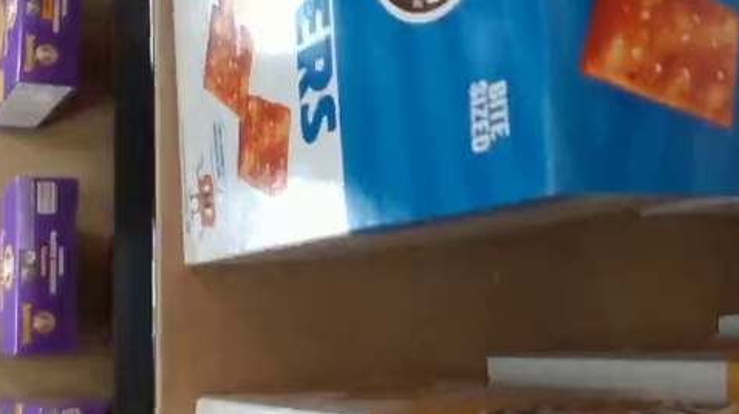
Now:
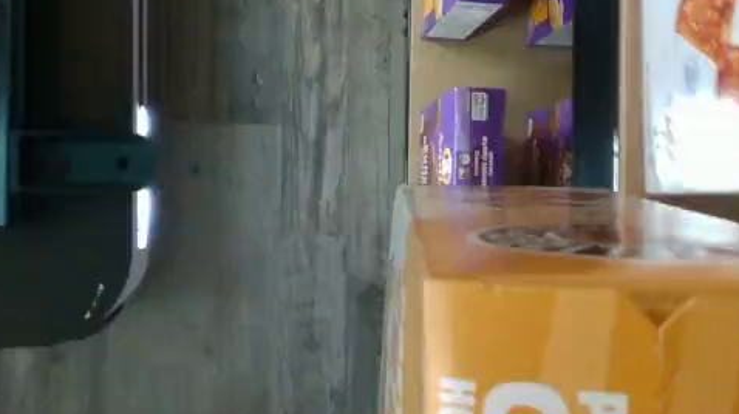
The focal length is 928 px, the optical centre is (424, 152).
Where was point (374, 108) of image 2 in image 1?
out of view
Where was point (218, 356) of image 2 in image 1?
out of view
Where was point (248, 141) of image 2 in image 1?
out of view
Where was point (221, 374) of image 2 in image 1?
out of view
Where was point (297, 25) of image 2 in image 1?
out of view
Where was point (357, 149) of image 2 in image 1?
out of view
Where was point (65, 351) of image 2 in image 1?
out of view
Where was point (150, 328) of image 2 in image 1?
out of view
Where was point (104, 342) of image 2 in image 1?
out of view
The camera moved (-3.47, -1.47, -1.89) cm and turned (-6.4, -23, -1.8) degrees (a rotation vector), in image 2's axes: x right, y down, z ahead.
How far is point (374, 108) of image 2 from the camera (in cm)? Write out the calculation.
Same point in image 1: out of view, so can't triangulate
Estimated depth ~ 110.4 cm
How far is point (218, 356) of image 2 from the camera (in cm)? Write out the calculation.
Same point in image 1: out of view, so can't triangulate
Estimated depth ~ 105.6 cm
